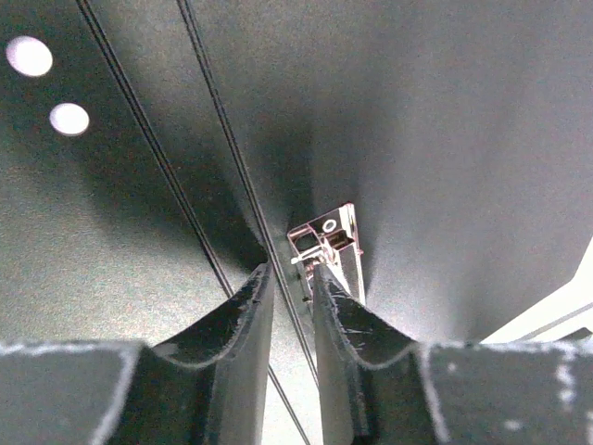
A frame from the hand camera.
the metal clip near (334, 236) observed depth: 16 centimetres
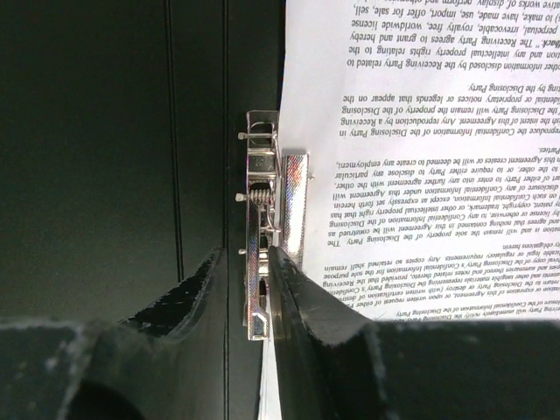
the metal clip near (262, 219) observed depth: 16 centimetres
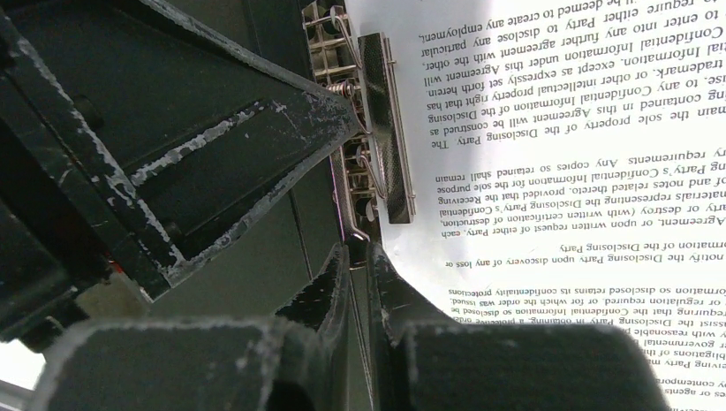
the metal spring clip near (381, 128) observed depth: 14 centimetres
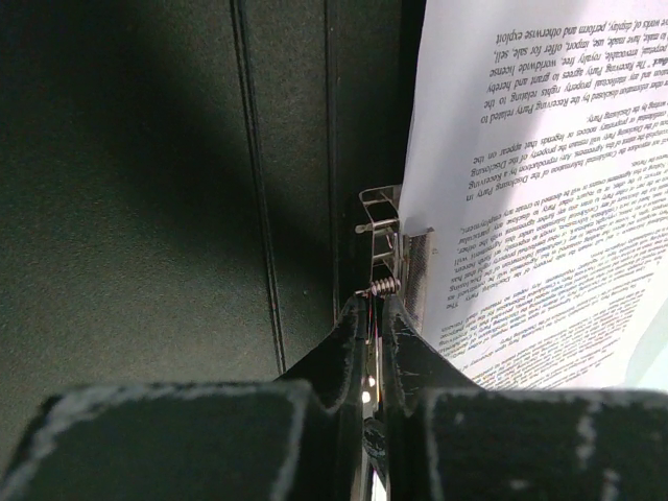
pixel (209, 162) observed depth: 10 centimetres
